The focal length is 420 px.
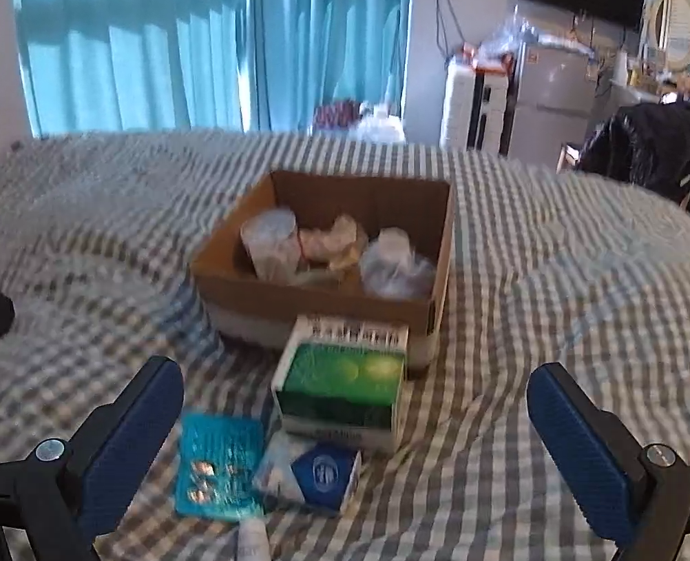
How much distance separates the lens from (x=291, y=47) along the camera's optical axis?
2132 mm

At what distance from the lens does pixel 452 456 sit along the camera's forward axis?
296 millimetres

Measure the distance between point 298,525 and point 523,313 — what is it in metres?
0.303

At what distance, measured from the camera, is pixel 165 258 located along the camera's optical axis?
1.617ft

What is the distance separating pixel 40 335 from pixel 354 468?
0.301 m

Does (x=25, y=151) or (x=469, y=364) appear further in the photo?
(x=25, y=151)

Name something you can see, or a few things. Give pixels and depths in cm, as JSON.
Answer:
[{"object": "cardboard box", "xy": [329, 308], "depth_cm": 33.9}, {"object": "checked bed cover", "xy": [598, 302], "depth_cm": 41.3}, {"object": "teal blister pack", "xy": [217, 466], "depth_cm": 31.0}, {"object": "blue-and-white packet", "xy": [313, 473], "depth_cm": 29.4}, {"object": "green medicine carton", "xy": [341, 387], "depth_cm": 29.0}]

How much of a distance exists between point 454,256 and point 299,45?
6.941 ft

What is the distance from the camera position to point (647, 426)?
263 mm

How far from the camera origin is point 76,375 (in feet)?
0.988

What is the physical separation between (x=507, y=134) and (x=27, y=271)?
1941mm

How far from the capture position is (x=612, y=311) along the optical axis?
1.237ft

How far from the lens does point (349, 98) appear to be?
2340mm

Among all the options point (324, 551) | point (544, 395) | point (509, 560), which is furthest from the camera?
point (324, 551)

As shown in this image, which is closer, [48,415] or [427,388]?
[48,415]

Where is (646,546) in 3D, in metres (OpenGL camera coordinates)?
(0.048, -0.045, -0.046)

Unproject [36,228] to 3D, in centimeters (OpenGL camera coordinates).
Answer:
(-43.2, 6.1, -47.6)

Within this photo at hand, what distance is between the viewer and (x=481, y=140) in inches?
71.74
